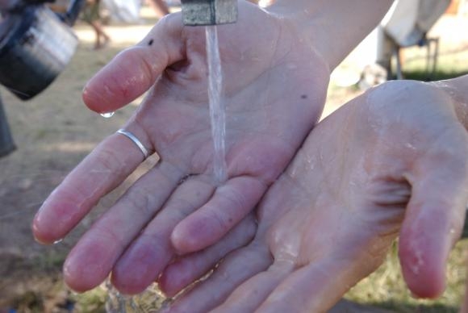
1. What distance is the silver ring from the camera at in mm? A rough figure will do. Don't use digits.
four hundred twenty-seven millimetres
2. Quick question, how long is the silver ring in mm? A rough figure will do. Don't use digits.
nineteen millimetres
